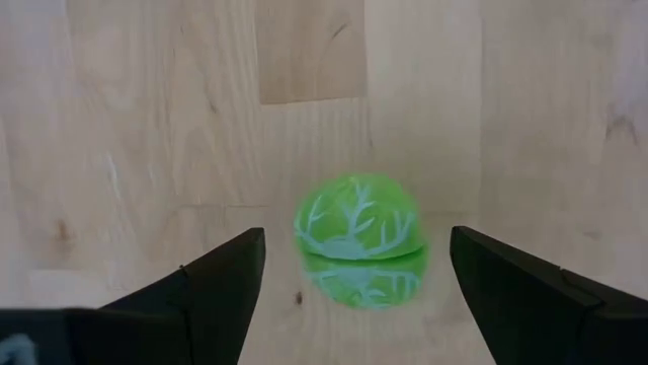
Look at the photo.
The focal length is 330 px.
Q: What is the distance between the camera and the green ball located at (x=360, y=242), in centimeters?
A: 11cm
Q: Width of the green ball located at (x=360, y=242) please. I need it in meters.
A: 0.04m
